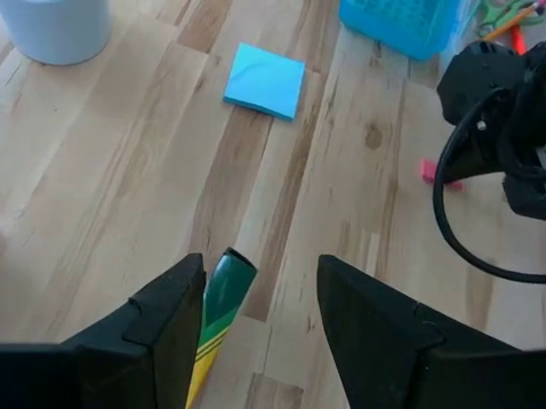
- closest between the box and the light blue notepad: the box
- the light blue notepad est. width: 8 cm
